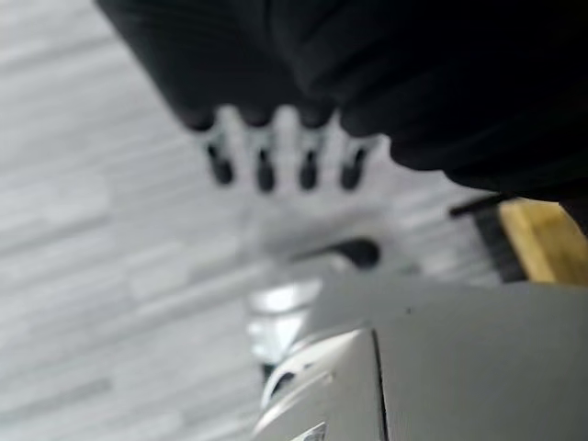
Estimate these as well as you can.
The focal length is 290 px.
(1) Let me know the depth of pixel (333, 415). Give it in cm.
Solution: 12.4 cm
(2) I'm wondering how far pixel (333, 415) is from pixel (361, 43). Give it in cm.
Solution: 14.0 cm
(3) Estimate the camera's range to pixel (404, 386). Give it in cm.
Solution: 11.7 cm
